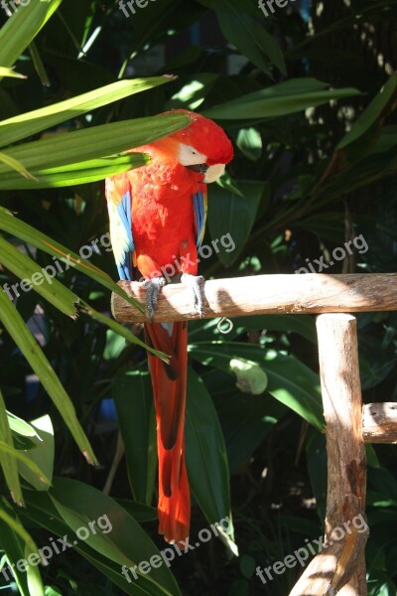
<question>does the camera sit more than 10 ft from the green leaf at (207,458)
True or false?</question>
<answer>false</answer>
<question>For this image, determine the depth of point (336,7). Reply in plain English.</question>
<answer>The camera is 9.1 ft from point (336,7).</answer>
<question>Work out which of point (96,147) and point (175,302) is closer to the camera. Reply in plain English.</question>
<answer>Closer: point (96,147)</answer>
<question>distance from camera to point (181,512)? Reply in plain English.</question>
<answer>Estimated at 6.4 ft.</answer>
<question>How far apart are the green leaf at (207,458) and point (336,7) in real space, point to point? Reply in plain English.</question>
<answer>That's roughly 4.1 ft.</answer>
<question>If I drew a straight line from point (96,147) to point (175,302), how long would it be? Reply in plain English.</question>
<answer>Close to 1.1 ft.</answer>
